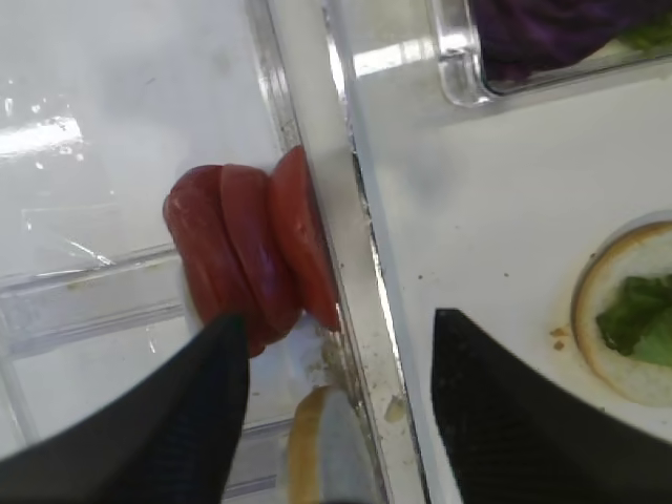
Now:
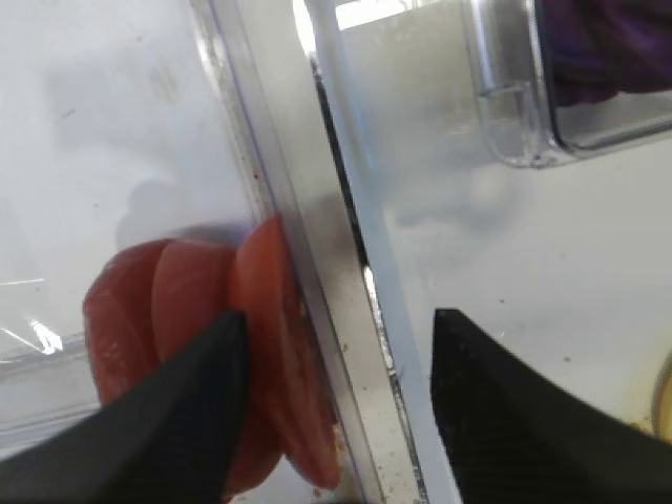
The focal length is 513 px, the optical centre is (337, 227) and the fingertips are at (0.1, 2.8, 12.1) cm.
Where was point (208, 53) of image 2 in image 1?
[254, 41]
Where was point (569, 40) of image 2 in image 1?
[493, 32]
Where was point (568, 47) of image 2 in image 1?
[493, 37]
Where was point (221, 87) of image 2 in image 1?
[261, 65]
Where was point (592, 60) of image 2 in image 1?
[509, 45]
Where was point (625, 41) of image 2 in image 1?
[529, 33]
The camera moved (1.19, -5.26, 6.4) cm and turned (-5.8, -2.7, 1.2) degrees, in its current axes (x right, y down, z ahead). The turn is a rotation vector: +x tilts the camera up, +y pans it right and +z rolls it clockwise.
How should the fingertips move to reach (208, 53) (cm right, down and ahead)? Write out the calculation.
Match in image 1: (254, 41)
Lens distortion: small
Without the rotation = (254, 41) rotated by (5.8, 2.7, -1.2) degrees = (271, -17)
Parallax in y = -17 - 53 = -70 px
Pixels from centre = -17 - 227 = -244 px
Depth = (focal length * move down - pixels from centre * move ahead) / parallax = (513 * (-5.26) - (-244) * 6.4) / (-70) = (-2698.38 - (-1561.6)) / (-70) = -1136.78 / (-70) = 16.2 cm
Right of the camera = (x - centre x) * depth / focal length = (208 - 337) * 16.2 / 513 = -4.1 cm
Down from the camera = (y - centre y) * depth / focal length = (53 - 227) * 16.2 / 513 = -5.5 cm
Offset = (right, down, depth) - fingertips = (-4.1, -5.5, 16.2) - (0.1, 2.8, 12.1) = (-4.2, -8.3, 4.1) cm
Between the fingers? no
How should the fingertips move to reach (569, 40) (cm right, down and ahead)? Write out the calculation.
Match in image 1: (493, 32)
Lens distortion: small
Without the rotation = (493, 32) rotated by (5.8, 2.7, -1.2) degrees = (523, -38)
Parallax in y = -38 - 40 = -78 px
Pixels from centre = -38 - 227 = -265 px
Depth = (focal length * move down - pixels from centre * move ahead) / parallax = (513 * (-5.26) - (-265) * 6.4) / (-78) = (-2698.38 - (-1696)) / (-78) = -1002.38 / (-78) = 12.9 cm
Right of the camera = (x - centre x) * depth / focal length = (569 - 337) * 12.9 / 513 = 5.8 cm
Down from the camera = (y - centre y) * depth / focal length = (40 - 227) * 12.9 / 513 = -4.7 cm
Offset = (right, down, depth) - fingertips = (5.8, -4.7, 12.9) - (0.1, 2.8, 12.1) = (5.7, -7.5, 0.8) cm
Between the fingers? no
